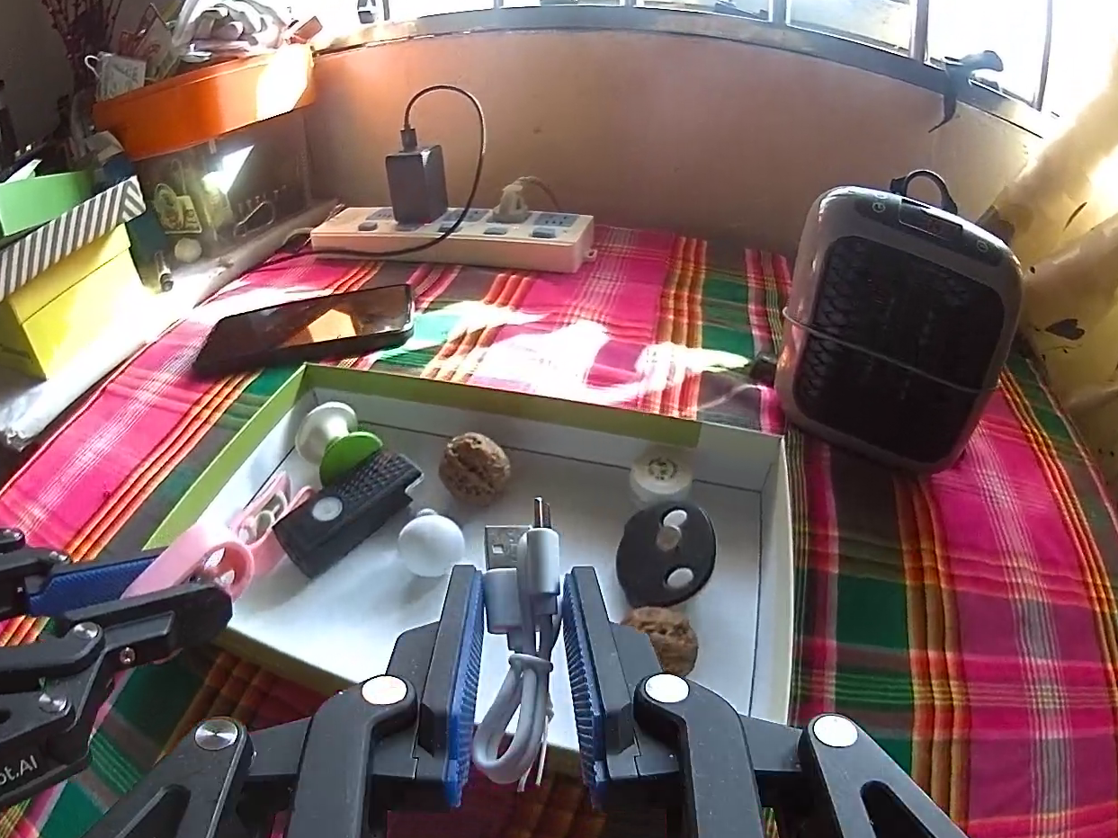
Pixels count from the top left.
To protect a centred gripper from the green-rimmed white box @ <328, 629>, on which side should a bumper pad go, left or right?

left

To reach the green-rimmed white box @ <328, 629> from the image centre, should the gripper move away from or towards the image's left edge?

towards

